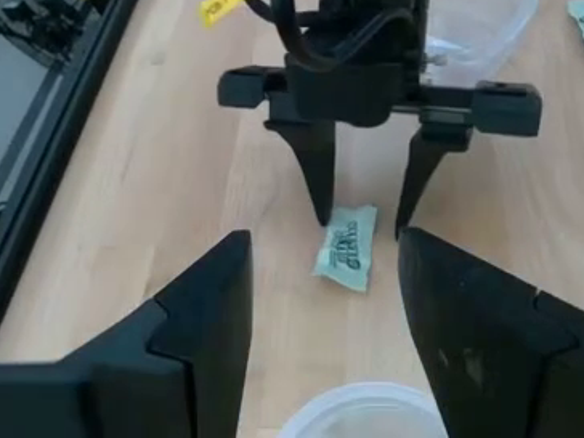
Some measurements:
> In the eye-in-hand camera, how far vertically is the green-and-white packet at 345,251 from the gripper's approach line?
Down: 11.1 cm
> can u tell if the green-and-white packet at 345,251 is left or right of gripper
Right
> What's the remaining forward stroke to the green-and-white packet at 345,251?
About 18.7 cm
